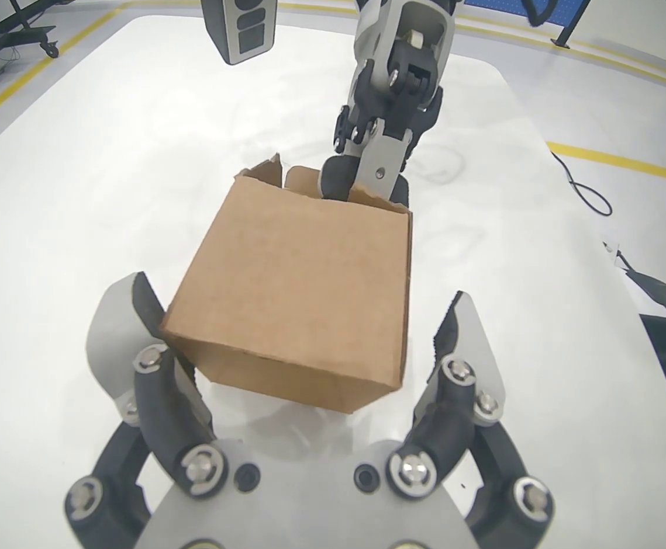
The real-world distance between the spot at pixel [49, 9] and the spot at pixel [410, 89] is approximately 394 cm.
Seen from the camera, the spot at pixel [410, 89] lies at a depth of 13 cm.
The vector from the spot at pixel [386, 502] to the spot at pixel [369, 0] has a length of 24 cm.
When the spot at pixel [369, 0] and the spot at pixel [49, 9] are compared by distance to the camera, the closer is the spot at pixel [369, 0].
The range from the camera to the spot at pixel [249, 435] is 14 cm.
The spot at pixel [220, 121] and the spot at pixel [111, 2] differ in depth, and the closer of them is the spot at pixel [220, 121].
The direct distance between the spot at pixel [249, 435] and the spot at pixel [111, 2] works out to 365 cm.
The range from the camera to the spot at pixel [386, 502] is 5 cm.
